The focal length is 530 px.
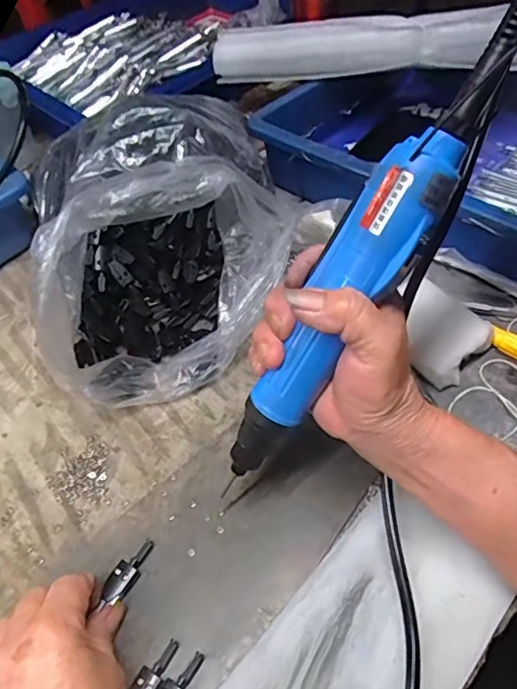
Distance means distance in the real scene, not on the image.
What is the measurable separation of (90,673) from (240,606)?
9.5cm

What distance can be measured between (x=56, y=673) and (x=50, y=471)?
16.4 cm

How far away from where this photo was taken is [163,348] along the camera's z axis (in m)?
0.434

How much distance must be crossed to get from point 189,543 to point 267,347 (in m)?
0.148

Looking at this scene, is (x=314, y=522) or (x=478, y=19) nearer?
(x=314, y=522)

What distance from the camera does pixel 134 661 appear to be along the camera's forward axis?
0.982 ft

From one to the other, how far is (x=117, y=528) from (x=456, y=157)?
0.297 m

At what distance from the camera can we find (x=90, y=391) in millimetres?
380

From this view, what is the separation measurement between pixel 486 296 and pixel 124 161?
12.33 inches

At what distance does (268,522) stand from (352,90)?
46.5cm

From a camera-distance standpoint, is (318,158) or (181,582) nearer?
(181,582)

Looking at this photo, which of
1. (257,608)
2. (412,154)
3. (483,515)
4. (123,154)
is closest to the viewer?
(412,154)

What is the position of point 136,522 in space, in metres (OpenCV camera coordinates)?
(-0.082, 0.119, 0.353)

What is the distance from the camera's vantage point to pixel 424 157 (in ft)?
0.751

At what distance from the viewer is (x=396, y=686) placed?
0.889 feet

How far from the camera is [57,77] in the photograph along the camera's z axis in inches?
25.13

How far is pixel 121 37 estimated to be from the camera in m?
0.691

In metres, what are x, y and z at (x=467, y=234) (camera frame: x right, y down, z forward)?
(0.164, -0.086, 0.414)

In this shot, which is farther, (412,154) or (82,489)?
(82,489)

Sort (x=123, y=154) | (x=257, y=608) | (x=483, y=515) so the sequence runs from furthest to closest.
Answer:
1. (x=123, y=154)
2. (x=257, y=608)
3. (x=483, y=515)

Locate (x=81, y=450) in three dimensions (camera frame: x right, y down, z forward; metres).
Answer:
(-0.130, 0.078, 0.390)

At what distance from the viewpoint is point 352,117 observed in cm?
60.6

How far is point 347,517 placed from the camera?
1.118 ft
